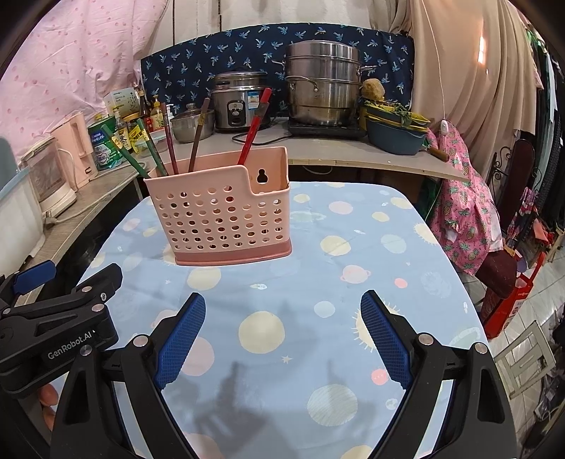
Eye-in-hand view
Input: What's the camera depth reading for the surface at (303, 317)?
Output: Roughly 24.5 centimetres
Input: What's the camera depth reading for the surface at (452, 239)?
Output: Roughly 67.5 centimetres
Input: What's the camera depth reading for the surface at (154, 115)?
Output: Roughly 79.4 centimetres
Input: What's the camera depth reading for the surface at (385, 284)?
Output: Roughly 27.3 centimetres
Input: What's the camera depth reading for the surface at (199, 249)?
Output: Roughly 29.9 centimetres
